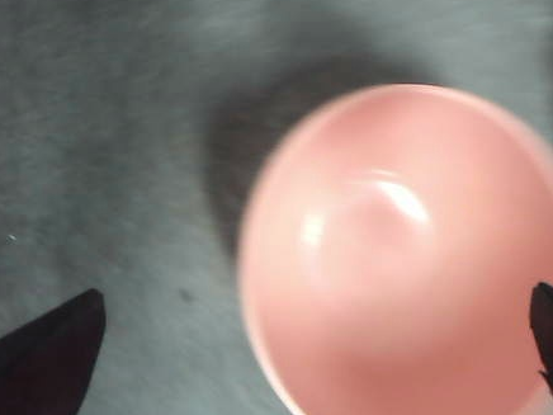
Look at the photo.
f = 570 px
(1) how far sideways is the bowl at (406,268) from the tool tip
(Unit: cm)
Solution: 3.5 cm right
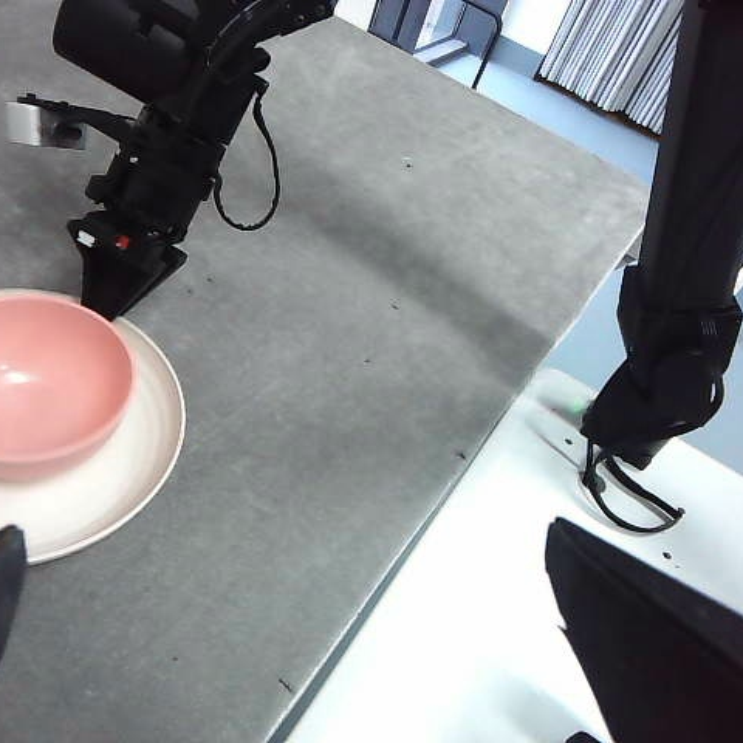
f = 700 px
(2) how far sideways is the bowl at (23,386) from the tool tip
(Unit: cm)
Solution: 17.6 cm left
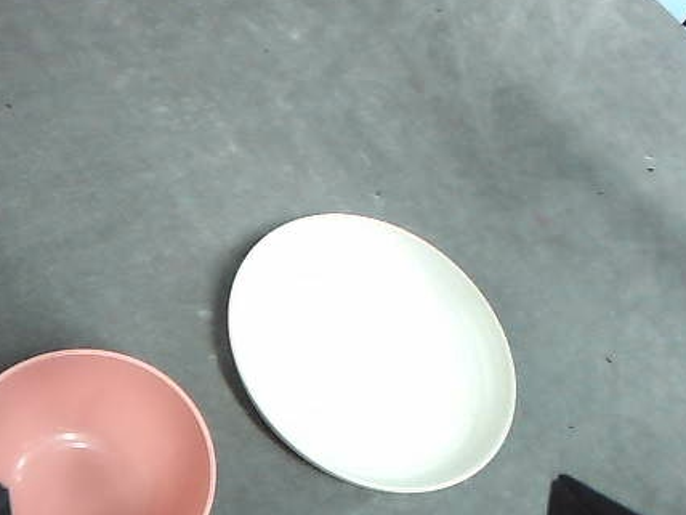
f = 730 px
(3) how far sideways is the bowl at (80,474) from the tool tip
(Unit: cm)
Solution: 10.8 cm left
